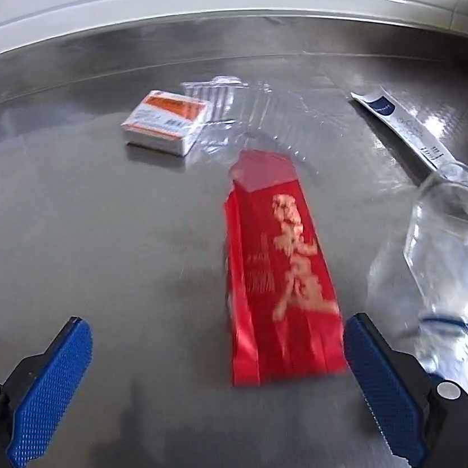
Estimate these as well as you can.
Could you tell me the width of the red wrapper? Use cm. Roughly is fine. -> 5
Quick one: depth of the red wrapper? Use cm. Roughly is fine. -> 15
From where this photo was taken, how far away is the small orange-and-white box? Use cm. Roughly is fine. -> 23
